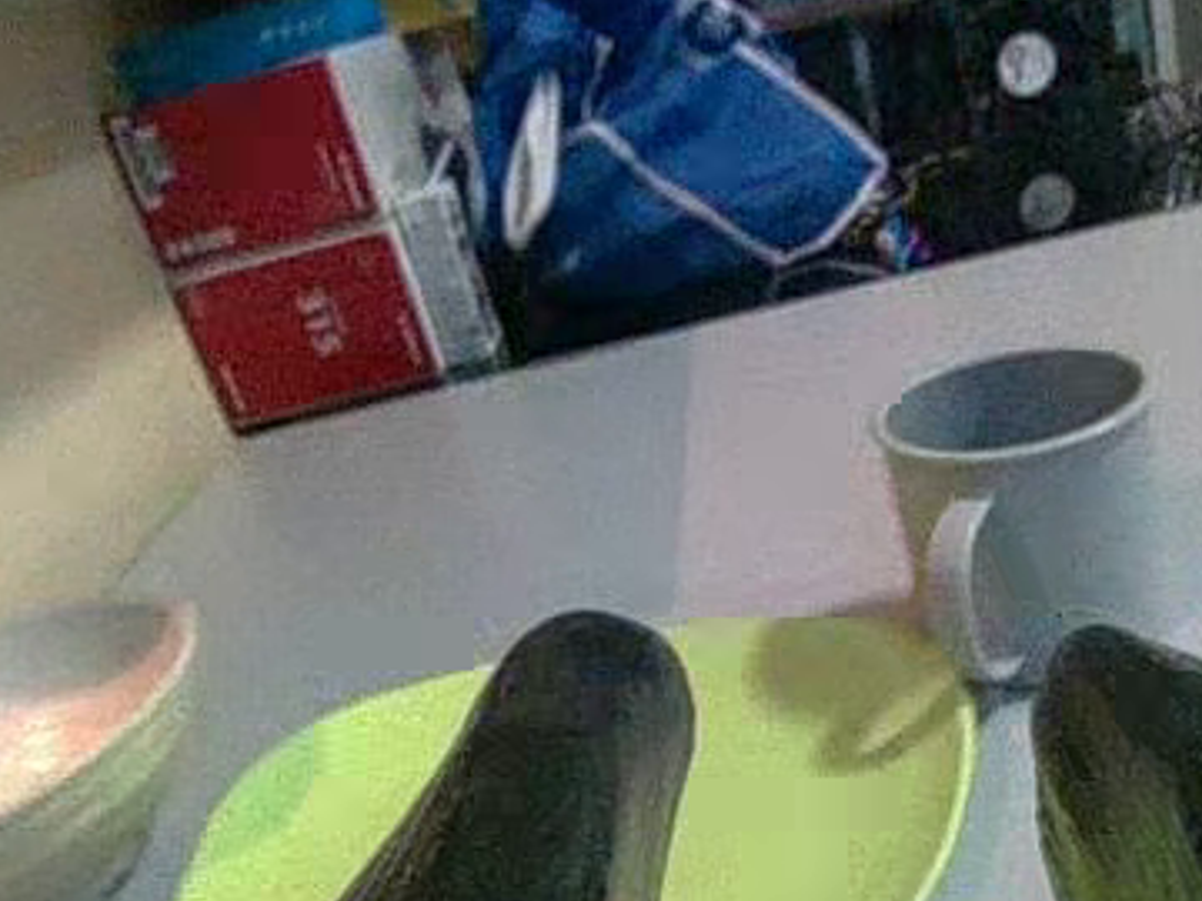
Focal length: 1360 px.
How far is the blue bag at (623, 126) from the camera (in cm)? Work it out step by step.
Actual size ≈ 24.5 cm
Edge pixels: (479, 126), (853, 126)
Apparent size = 853 - 479 = 374 px
Distance = focal length · actual size / apparent size = 1360 · 24.5 / 374 = 89.1 cm
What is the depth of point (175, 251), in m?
0.837
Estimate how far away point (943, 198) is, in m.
1.072
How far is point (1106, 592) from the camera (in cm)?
37.8
